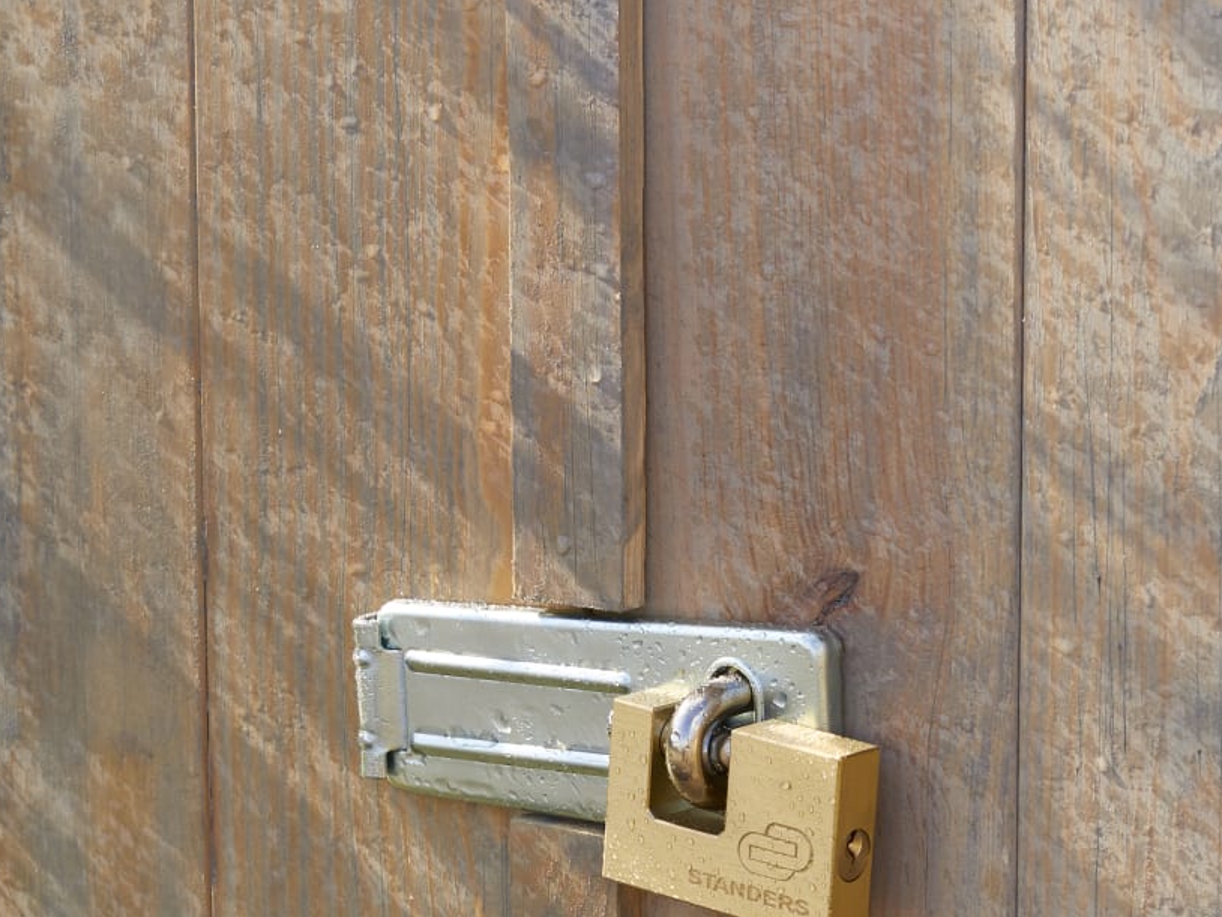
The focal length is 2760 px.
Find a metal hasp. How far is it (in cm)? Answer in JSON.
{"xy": [551, 695], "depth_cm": 69.2}
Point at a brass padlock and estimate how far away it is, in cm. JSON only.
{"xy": [755, 823], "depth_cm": 64.4}
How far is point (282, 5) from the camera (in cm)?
71.6
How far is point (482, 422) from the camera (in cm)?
70.2
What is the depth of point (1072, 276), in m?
0.628
